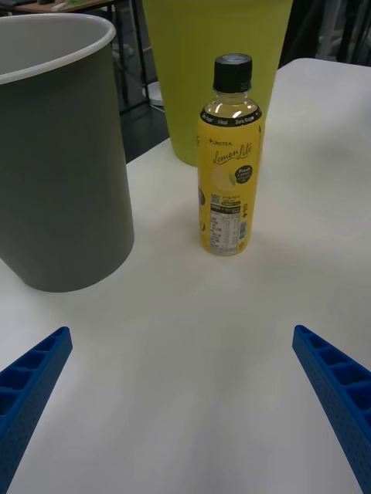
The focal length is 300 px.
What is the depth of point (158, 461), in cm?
23.3
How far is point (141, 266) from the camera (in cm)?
36.7
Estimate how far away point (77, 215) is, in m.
0.278
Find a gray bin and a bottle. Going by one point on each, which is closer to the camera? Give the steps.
Gray bin: at (62, 170), depth ≈ 24.0 cm
Bottle: at (226, 186), depth ≈ 29.1 cm
Depths: 24.0 < 29.1
Answer: gray bin
